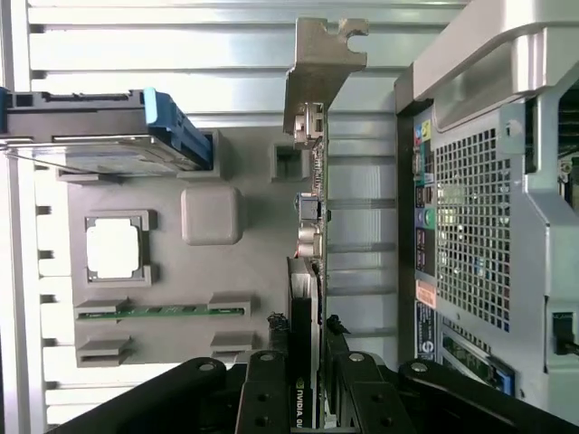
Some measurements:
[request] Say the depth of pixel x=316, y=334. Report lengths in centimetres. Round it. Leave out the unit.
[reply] 13
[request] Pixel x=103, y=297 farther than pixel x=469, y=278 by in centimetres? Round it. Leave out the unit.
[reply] 8
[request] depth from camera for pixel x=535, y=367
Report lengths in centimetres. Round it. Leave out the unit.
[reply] 17
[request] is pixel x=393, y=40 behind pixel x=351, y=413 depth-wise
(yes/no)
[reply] Yes.
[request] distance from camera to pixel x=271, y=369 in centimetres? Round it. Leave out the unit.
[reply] 10
